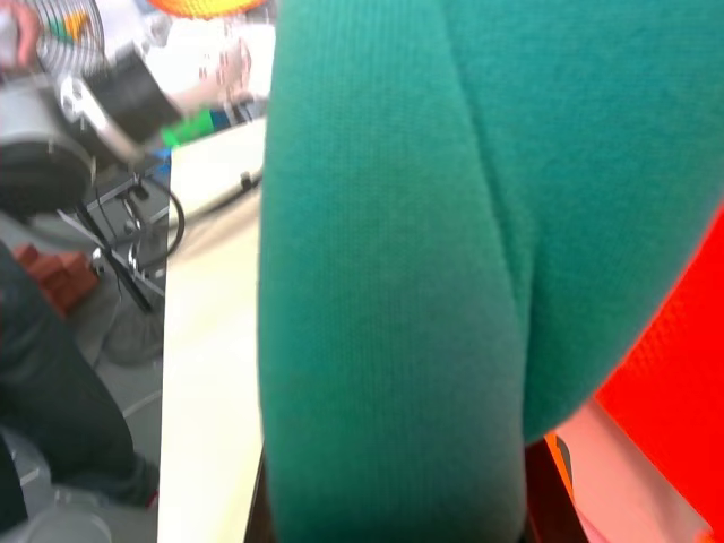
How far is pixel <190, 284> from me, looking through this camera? Roughly 38.8 centimeters
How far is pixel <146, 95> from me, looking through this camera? Roughly 29.9 centimeters
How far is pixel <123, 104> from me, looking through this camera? Roughly 29.7 centimeters
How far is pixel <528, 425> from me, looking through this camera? Roughly 6.5 centimeters
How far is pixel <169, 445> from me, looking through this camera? Roughly 25.7 centimeters
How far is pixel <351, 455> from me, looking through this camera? Roughly 5.5 centimeters
